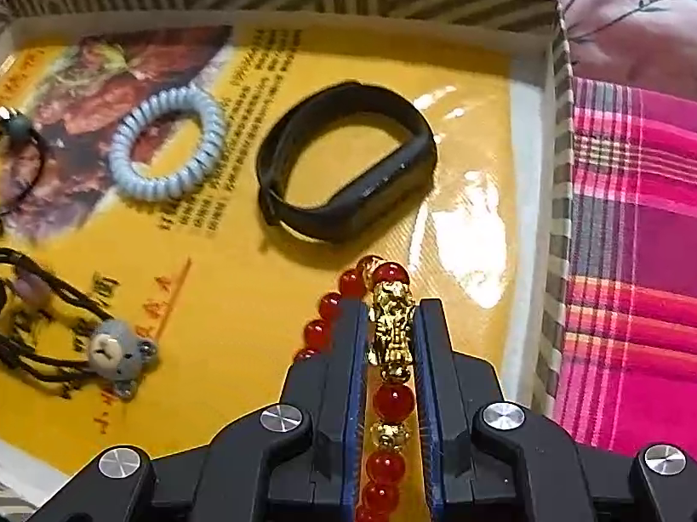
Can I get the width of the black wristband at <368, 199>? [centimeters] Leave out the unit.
6.7
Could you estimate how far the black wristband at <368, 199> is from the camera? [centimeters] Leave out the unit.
16.7
